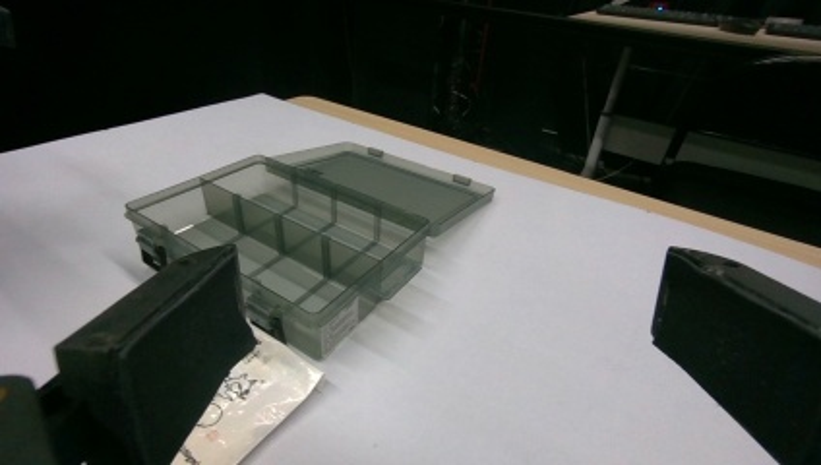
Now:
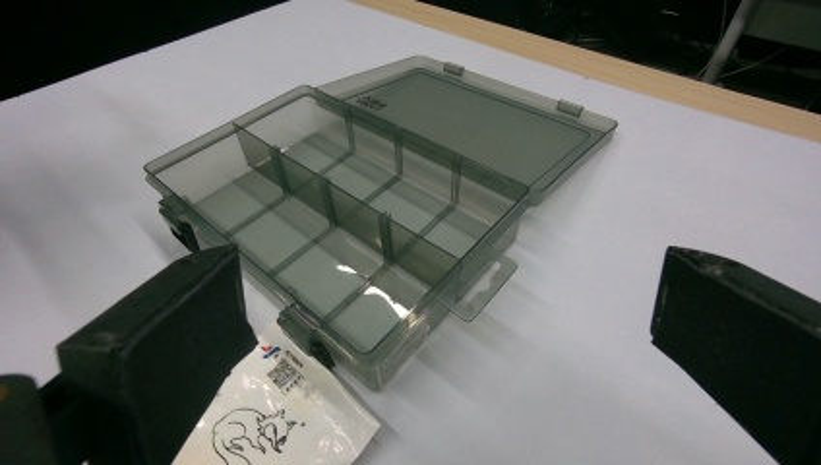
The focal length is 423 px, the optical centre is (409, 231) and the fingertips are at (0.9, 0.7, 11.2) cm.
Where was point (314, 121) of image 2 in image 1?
[264, 185]
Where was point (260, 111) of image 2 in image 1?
[223, 171]
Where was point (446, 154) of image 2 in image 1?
[370, 201]
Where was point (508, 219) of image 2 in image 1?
[414, 239]
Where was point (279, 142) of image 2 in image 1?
[240, 192]
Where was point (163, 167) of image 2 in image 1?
[141, 207]
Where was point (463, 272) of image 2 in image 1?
[384, 270]
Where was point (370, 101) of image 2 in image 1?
[310, 171]
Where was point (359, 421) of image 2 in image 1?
[307, 374]
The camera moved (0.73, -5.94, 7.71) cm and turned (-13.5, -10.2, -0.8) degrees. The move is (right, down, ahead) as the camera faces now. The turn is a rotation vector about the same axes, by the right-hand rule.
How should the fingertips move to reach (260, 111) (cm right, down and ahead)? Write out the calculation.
Match in image 1: (223, 171)
Lens distortion: small
Corrected for the turn = (223, 171) rotated by (13.5, 10.2, 0.8) degrees = (300, 69)
Disparity in y = 69 - 111 = -42 px
Pixels from centre = 69 - 231 = -162 px
Depth = (focal length * move down - pixels from centre * move ahead) / disparity = (423 * (-5.94) - (-162) * 7.71) / (-42) = (-2512.62 - (-1249.02)) / (-42) = -1263.6 / (-42) = 30.1 cm
Right of the camera: about -10.7 cm
Down from the camera: about -8.6 cm
From the fingertips = (right, down, depth) - fingertips = (-10.7, -8.6, 30.1) - (0.9, 0.7, 11.2) = (-11.6, -9.3, 18.9) cm
Between the fingers? no
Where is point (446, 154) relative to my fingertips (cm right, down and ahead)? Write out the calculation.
Match in image 1: (370, 201)
Lens distortion: small
Corrected for the turn = (370, 201) rotated by (13.5, 10.2, 0.8) degrees = (447, 97)
Disparity in y = 97 - 154 = -57 px
Pixels from centre = 97 - 231 = -134 px
Depth = (focal length * move down - pixels from centre * move ahead) / disparity = (423 * (-5.94) - (-134) * 7.71) / (-57) = (-2512.62 - (-1033.14)) / (-57) = -1479.48 / (-57) = 26.0 cm
Right of the camera = (x - centre x) * depth / focal length = (446 - 409) * 26.0 / 423 = 2.3 cm
Down from the camera = (y - centre y) * depth / focal length = (154 - 231) * 26.0 / 423 = -4.7 cm
From the fingertips = (right, down, depth) - fingertips = (2.3, -4.7, 26.0) - (0.9, 0.7, 11.2) = (1.4, -5.4, 14.8) cm
Between the fingers? no
